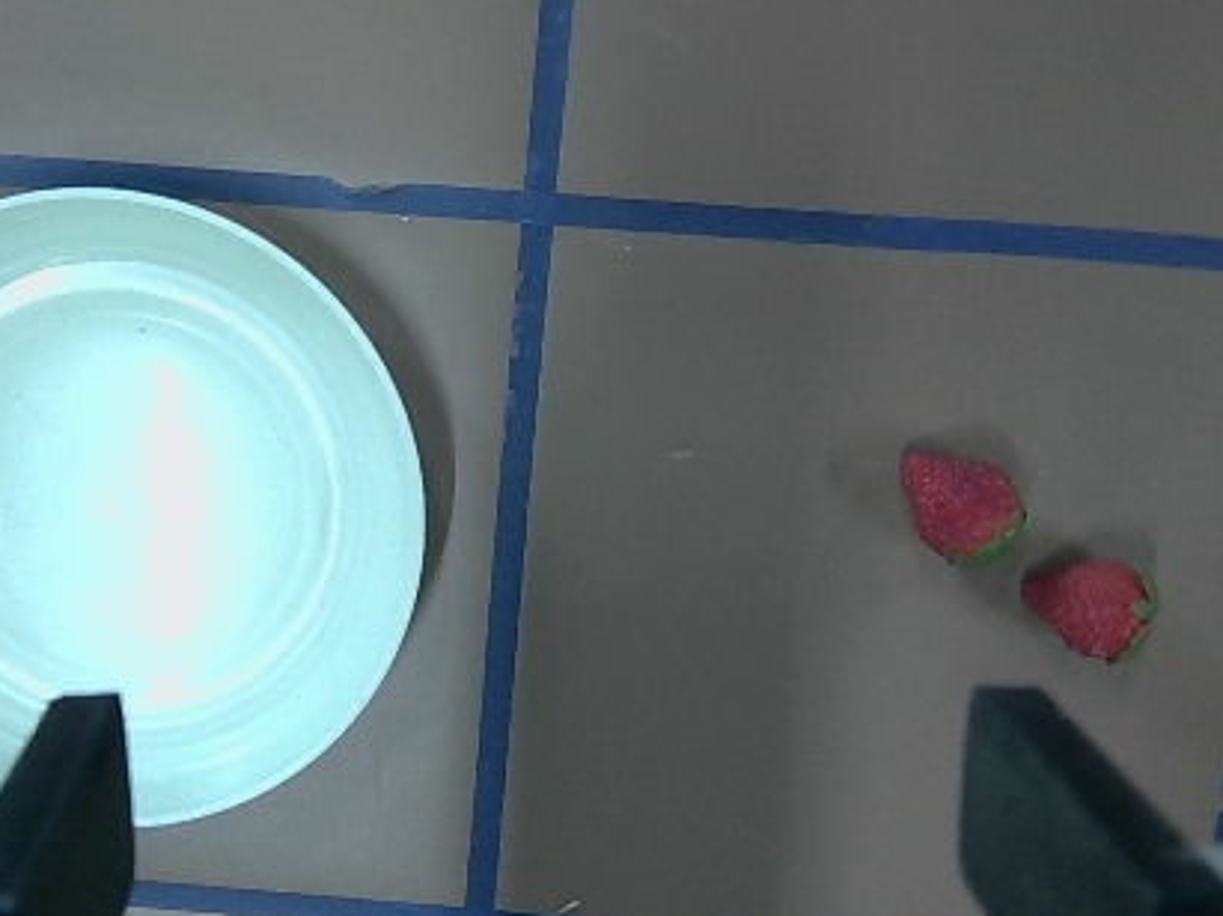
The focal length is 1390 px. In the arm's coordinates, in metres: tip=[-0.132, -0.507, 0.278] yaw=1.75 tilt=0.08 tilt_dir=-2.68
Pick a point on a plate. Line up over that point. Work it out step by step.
Plate: pixel (99, 447)
Going straight down, the gripper lands at: (520, 392)
Error right in the image ≈ -0.131 m
Error up in the image ≈ -0.016 m
Image right, in the arm's axes = (cos(yaw), sin(yaw)) = (cos(1.75), sin(1.75)) = (-0.178, 0.984)
Image up, in the arm's axes = (-sin(yaw), cos(yaw)) = (-0.984, -0.178)
Move = error right * image right + error up * image up = -0.131 * (-0.178, 0.984) + (-0.016) * (-0.984, -0.178) = (0.039, -0.126) m
Goal = tip + move = (-0.132, -0.507) + (0.039, -0.126) = (-0.093, -0.633) m
Length of the move = sqrt(0.039^2 + (-0.126)^2) = 0.132 m
Lined up already (within 0.02 m)? 0.132 >= 0.02, so no
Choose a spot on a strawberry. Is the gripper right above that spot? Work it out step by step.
Strawberry: pixel (965, 507)
Going straight down, the gripper lands at: (520, 392)
Error right in the image ≈ 0.129 m
Error up in the image ≈ -0.032 m
Image right, in the arm's axes = (cos(yaw), sin(yaw)) = (cos(1.75), sin(1.75)) = (-0.178, 0.984)
Image up, in the arm's axes = (-sin(yaw), cos(yaw)) = (-0.984, -0.178)
Move = error right * image right + error up * image up = 0.129 * (-0.178, 0.984) + (-0.032) * (-0.984, -0.178) = (0.009, 0.133) m
Goal = tip + move = (-0.132, -0.507) + (0.009, 0.133) = (-0.123, -0.374) m
Length of the move = sqrt(0.009^2 + 0.133^2) = 0.133 m
Lined up (within 0.02 m)? 0.133 >= 0.02, so no
